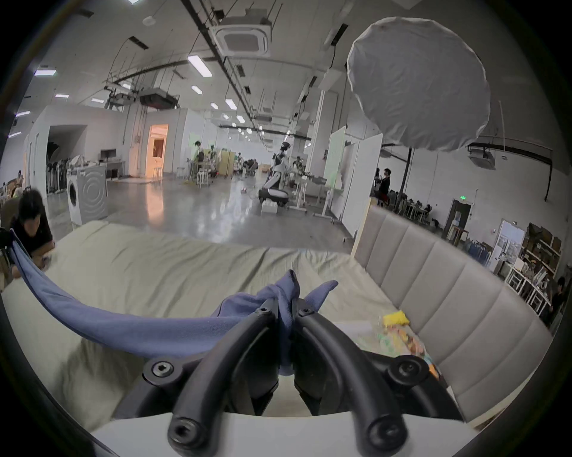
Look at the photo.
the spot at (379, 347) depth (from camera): 0.40m
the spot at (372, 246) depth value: 0.83m
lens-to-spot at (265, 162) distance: 6.87m
